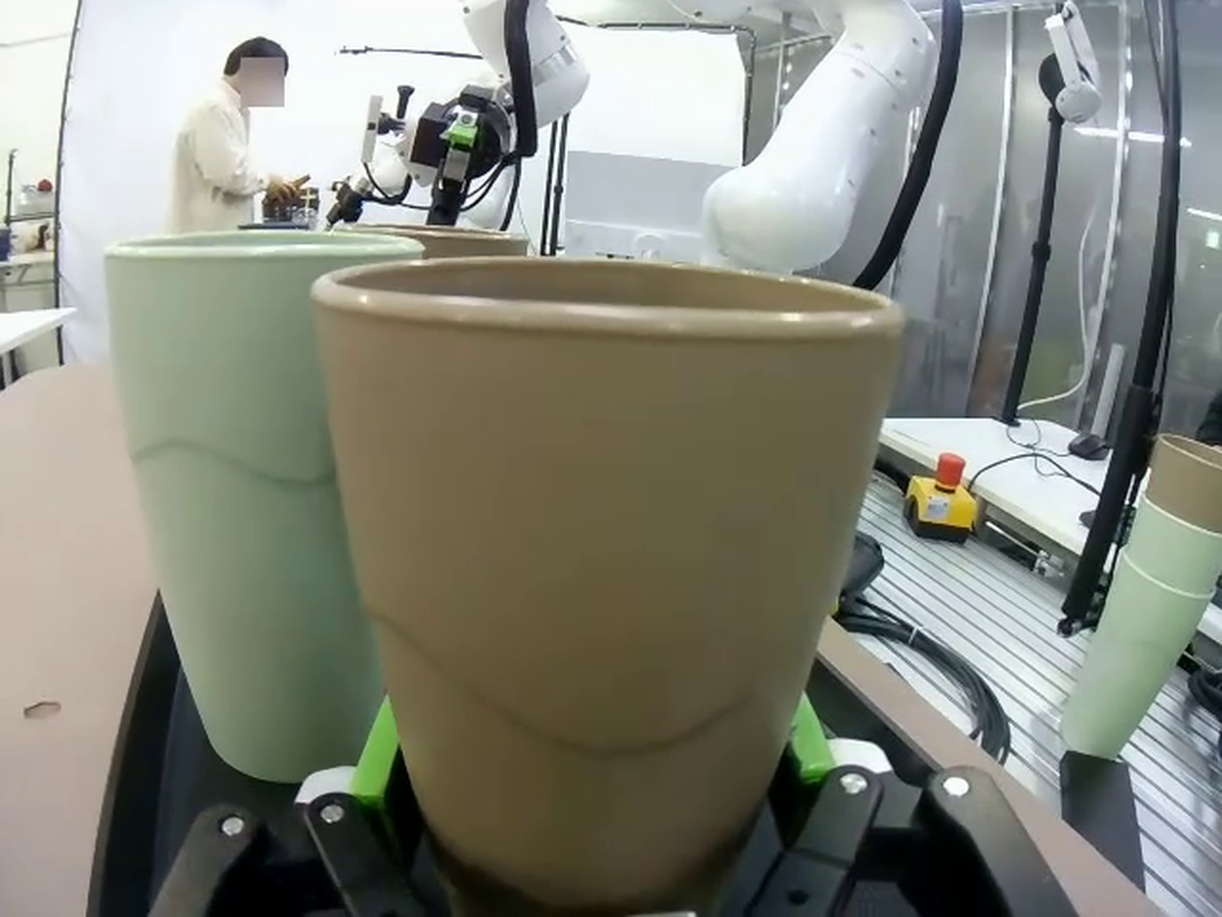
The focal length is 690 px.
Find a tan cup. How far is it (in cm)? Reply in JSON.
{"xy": [604, 463], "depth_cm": 6.0}
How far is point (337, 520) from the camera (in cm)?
15.8
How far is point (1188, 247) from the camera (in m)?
1.765
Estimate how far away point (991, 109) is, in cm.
242.2
